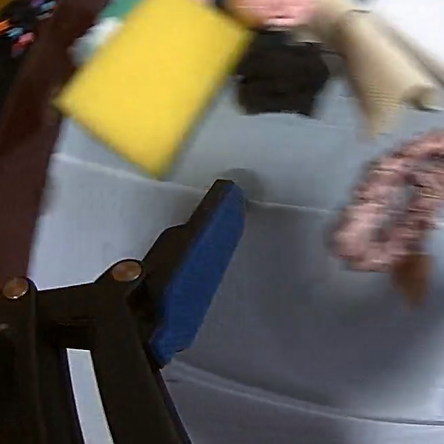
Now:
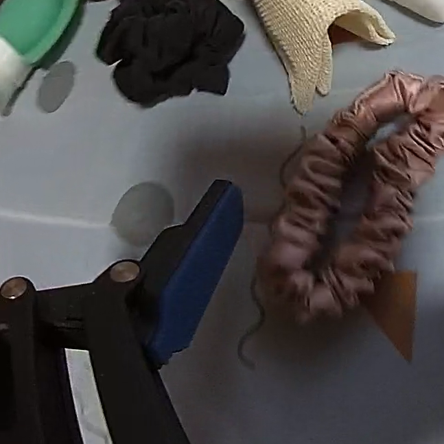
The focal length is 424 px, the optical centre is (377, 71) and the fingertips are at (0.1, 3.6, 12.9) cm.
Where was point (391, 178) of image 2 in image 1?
[428, 193]
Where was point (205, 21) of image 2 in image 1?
[314, 67]
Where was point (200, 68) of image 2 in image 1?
[300, 97]
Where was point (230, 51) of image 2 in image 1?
[317, 88]
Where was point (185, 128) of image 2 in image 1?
[279, 135]
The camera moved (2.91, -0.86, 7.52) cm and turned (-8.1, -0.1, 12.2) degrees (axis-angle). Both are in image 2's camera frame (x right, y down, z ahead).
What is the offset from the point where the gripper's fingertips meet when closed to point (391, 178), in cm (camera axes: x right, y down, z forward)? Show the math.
Match in image 1: (428, 193)
Lens distortion: small
Corrected for the turn = (428, 193) rotated by (8.1, 0.1, -12.2) degrees = (445, 118)
Parallax in y = 118 - 178 = -60 px
Pixels from centre = 118 - 71 = 47 px
Depth = (focal length · move down - pixels from centre · move ahead) / parallax = (424 · (-0.86) - 47 · 7.52) / (-60) = (-364.64 - 353.44) / (-60) = -718.08 / (-60) = 12.0 cm
Right of the camera = (x - centre x) · depth / focal length = (391 - 377) · 12.0 / 424 = 0.4 cm
Down from the camera = (y - centre y) · depth / focal length = (178 - 71) · 12.0 / 424 = 3.0 cm
From the fingertips = (right, down, depth) - fingertips = (0.4, 3.0, 12.0) - (0.1, 3.6, 12.9) = (0.3, -0.6, -0.9) cm
Between the fingers? yes
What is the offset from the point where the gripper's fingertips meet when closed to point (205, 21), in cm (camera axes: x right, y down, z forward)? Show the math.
Match in image 1: (314, 67)
Lens distortion: too large to triangulate
Depth ≈ 14.5 cm
Right of the camera ≈ -6.3 cm
Down from the camera ≈ -1.8 cm
From the fingertips = (right, down, depth) - fingertips = (-6.3, -1.8, 14.5) - (0.1, 3.6, 12.9) = (-6.4, -5.4, 1.6) cm
Between the fingers? no
